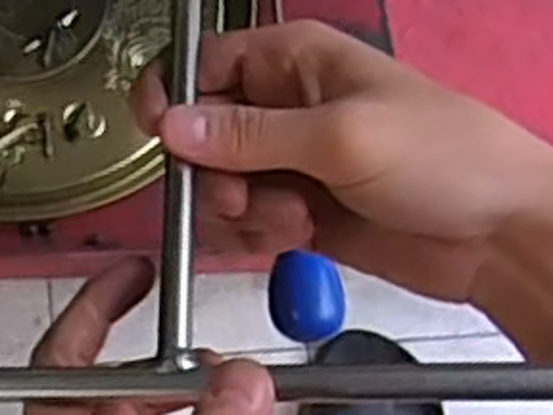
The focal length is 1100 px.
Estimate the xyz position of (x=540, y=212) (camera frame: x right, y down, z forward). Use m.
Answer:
(0.074, 0.000, 0.339)

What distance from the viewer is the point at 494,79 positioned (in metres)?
0.868

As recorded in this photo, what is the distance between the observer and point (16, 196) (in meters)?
0.555

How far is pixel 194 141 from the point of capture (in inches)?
13.28

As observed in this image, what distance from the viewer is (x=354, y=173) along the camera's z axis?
32.9cm

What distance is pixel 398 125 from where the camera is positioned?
329 millimetres

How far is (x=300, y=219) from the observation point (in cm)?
35.2

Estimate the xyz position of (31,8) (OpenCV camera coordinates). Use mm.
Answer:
(-135, -110, 594)

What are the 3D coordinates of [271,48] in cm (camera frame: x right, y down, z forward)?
(-0.2, -5.2, 36.2)

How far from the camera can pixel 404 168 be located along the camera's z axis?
0.327 meters

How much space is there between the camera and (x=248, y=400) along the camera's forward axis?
0.284 m

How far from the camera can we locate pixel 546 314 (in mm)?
347
